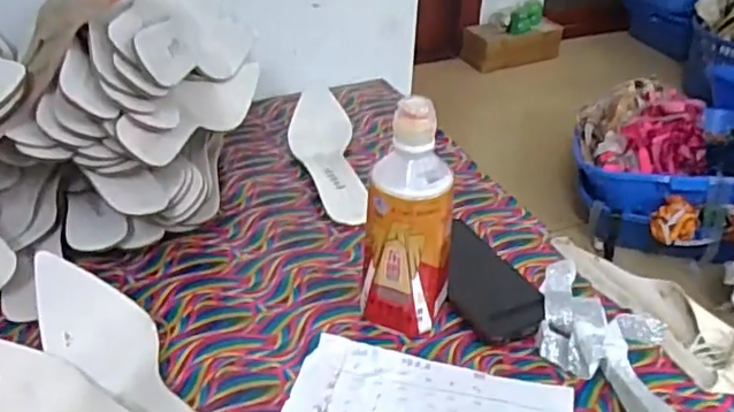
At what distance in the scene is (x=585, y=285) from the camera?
24.37 inches

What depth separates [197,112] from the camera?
0.71m

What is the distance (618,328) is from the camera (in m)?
0.54

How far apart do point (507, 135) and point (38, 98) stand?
2.16 m

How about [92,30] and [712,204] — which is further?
[712,204]

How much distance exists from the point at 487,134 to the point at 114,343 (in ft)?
7.24

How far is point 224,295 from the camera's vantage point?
1.976 ft

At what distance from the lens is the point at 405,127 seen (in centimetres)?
47.4

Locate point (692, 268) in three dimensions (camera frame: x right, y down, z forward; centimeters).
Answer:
(88.6, 17.1, 179.5)

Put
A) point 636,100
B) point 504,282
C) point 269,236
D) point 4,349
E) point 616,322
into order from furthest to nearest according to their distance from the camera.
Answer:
1. point 636,100
2. point 269,236
3. point 504,282
4. point 616,322
5. point 4,349

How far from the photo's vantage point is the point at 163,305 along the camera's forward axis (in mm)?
586

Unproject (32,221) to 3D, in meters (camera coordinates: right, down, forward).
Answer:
(-0.332, 0.015, 0.653)

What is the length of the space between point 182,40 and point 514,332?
43.7 centimetres

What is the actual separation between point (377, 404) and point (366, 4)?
63.9 cm

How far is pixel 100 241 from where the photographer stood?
60.3 cm

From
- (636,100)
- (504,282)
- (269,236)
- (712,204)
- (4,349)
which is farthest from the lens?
(636,100)

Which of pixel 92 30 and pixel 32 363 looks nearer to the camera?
pixel 32 363

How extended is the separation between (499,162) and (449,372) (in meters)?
1.91

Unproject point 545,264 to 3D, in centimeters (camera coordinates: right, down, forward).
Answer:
(17.6, 5.7, 64.6)

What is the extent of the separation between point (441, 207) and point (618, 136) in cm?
148.3

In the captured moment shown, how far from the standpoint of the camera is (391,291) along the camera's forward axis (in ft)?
1.76

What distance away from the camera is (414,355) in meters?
0.54

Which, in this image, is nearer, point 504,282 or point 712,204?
point 504,282
